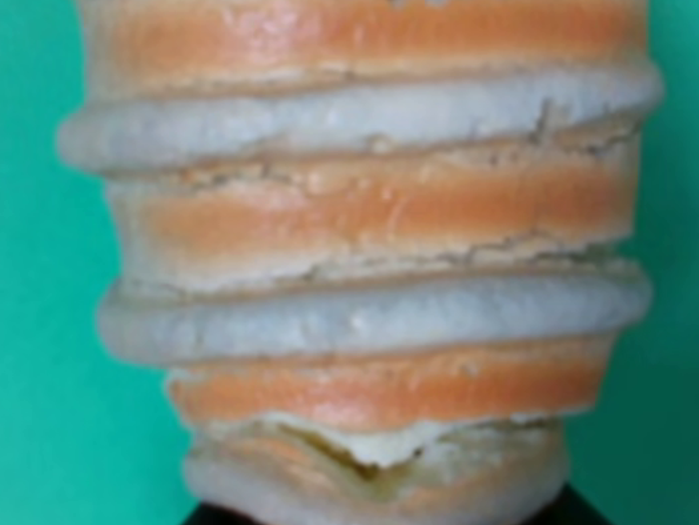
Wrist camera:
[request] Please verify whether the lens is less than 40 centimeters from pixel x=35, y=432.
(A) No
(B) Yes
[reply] B
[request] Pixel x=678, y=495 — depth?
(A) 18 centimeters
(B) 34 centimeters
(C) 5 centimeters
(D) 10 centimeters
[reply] A
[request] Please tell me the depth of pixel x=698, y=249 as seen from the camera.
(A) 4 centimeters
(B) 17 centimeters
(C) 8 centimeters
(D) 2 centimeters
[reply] B
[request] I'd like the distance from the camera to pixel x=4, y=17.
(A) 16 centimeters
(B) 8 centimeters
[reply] A
